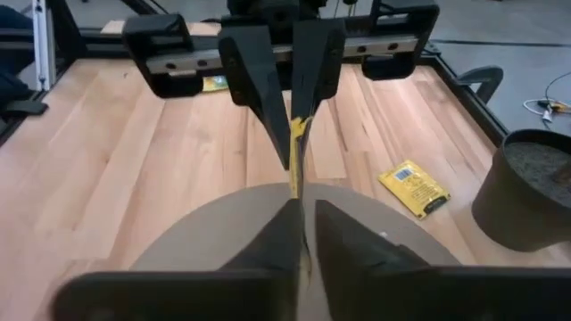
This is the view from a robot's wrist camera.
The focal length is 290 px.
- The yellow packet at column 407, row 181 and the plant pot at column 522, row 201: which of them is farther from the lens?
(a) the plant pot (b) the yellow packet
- b
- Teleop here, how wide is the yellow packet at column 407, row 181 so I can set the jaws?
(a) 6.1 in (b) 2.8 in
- b
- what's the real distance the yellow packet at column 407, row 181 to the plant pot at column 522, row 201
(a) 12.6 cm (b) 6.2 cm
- a
